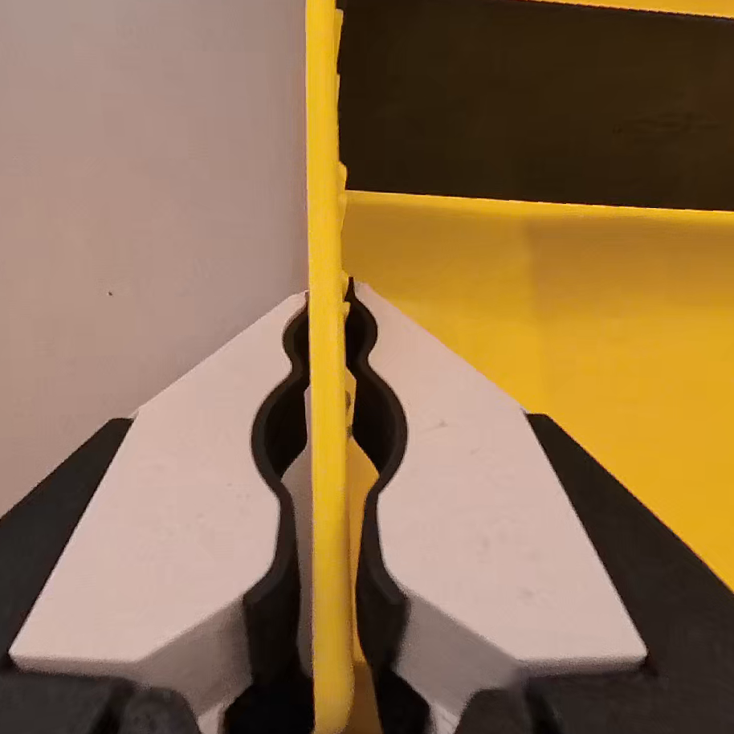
I want the one farther from the camera, the black divider at column 688, row 107 or the grey table at column 79, row 90. -> Probably the grey table.
Given the spot at pixel column 96, row 120 and the spot at pixel column 697, row 2, return the one closer to the camera. -> The spot at pixel column 96, row 120, I think.
Which of these is closer to the viewer: the spot at pixel column 601, row 186 or the spot at pixel column 344, row 43? -> The spot at pixel column 344, row 43, by the look of it.
Find the depth of the yellow parts bin at column 646, row 381. -> Roughly 20.6cm from the viewpoint.
